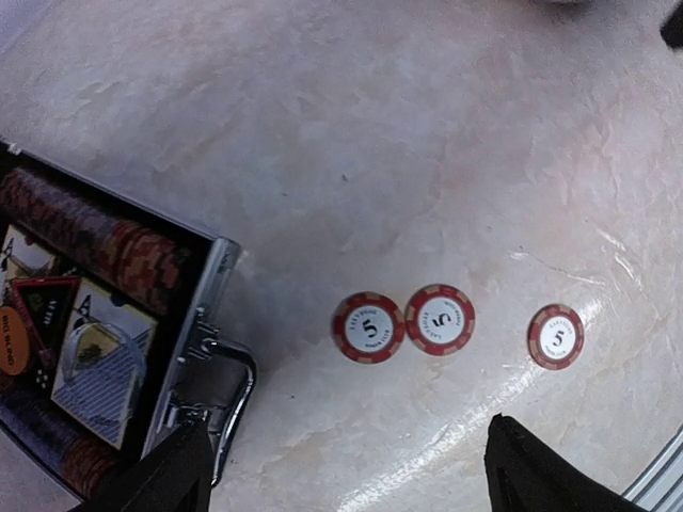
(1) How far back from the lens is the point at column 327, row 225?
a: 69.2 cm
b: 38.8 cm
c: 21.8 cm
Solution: c
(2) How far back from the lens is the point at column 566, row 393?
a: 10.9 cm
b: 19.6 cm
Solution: b
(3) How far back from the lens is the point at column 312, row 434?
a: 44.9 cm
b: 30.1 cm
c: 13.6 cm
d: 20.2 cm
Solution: d
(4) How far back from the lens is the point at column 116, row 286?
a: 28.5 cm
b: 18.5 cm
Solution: b
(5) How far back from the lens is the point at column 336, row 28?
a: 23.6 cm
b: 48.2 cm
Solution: a
